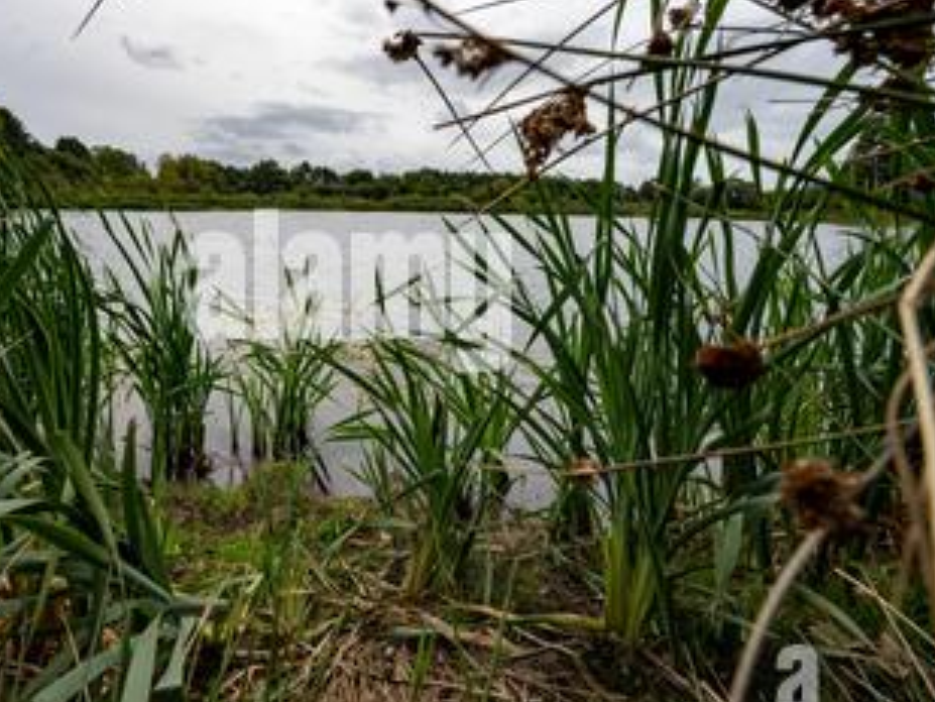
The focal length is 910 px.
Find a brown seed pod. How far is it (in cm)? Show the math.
Pixel: (555, 128)
Edges: (524, 161), (585, 95)
Size in pixels = √((585 − 524)² + (161 − 95)²) = 90 px
Physical size ≈ 3.0 cm
Depth = focal length × physical size ÷ size in pixels = 910 × 3.0 ÷ 90 = 30.3 cm
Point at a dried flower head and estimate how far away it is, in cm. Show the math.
Pixel: (891, 31)
Edges: (833, 37), (933, 22)
Size in pixels = √((933 − 833)² + (37 − 22)²) = 101 px
Physical size ≈ 3.1 cm
Depth = focal length × physical size ÷ size in pixels = 910 × 3.1 ÷ 101 = 27.9 cm
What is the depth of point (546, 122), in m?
0.303
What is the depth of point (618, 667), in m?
0.433
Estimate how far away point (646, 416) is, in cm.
44.0
